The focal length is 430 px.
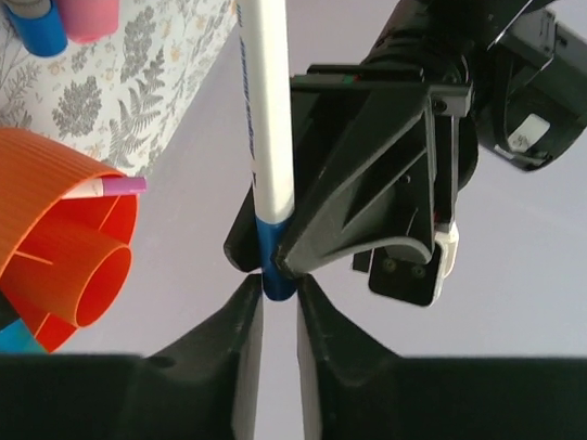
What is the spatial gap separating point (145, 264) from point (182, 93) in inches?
9.50

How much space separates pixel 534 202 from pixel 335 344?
632mm

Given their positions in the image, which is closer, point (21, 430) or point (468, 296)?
point (21, 430)

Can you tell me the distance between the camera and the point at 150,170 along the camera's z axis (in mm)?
569

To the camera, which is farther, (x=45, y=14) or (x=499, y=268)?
(x=499, y=268)

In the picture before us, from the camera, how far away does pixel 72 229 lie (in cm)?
27.3

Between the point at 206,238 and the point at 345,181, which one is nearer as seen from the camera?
the point at 345,181

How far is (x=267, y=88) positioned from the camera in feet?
0.36

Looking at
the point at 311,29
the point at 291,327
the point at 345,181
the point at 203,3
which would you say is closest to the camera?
the point at 345,181

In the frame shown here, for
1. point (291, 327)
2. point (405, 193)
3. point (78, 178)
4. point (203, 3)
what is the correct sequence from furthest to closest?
point (291, 327)
point (203, 3)
point (78, 178)
point (405, 193)

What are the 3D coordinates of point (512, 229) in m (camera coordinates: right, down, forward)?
(0.312, 0.013, 0.610)

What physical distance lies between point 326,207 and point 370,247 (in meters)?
0.04

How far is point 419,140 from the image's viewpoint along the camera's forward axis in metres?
0.17

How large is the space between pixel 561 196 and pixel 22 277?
2.178 ft

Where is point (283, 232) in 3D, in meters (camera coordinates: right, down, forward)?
(-0.003, 0.004, 0.133)

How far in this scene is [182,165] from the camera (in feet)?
2.04

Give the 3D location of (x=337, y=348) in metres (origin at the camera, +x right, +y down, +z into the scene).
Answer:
(0.008, 0.025, 0.081)

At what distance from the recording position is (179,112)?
0.57m

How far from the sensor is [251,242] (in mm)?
138

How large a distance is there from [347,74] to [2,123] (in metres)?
0.26

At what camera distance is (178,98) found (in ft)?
1.80

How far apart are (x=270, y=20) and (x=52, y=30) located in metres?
0.23

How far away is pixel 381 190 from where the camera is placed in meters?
0.16
